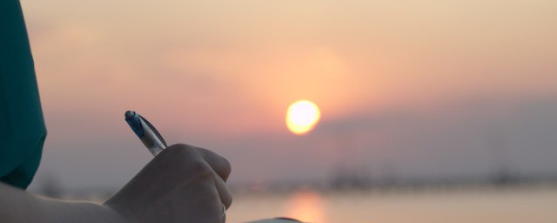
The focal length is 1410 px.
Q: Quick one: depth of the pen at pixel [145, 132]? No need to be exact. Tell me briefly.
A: 4 ft or so.
